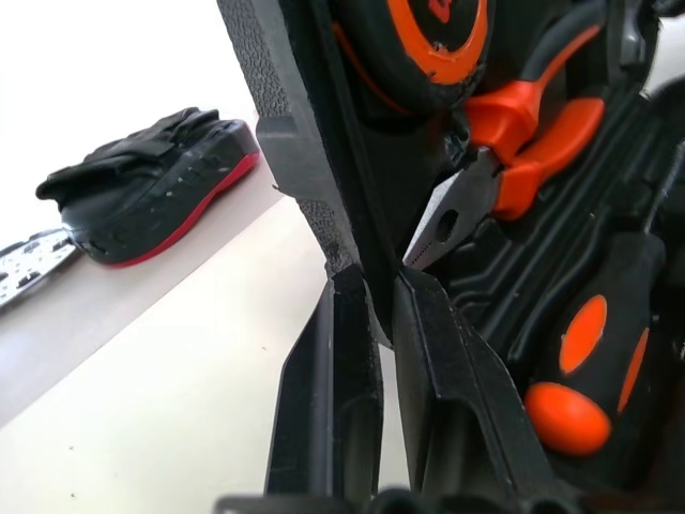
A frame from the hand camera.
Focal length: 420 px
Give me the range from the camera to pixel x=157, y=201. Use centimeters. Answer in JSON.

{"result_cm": 26.3}

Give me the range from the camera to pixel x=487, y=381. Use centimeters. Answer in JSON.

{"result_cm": 6.3}

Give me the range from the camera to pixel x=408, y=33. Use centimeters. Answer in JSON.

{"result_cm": 8.1}

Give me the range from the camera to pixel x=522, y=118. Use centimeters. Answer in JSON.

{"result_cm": 12.7}

